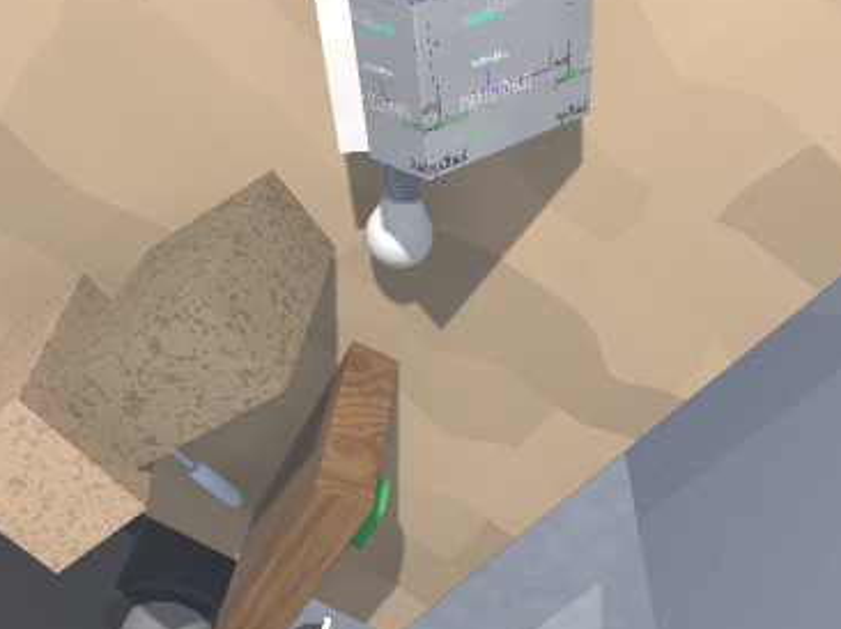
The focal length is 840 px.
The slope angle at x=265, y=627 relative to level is 0 deg.
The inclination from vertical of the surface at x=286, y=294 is 0 deg.
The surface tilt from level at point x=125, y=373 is 0 deg.
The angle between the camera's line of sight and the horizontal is 57 deg.
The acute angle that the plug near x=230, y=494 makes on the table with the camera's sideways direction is 50 deg.
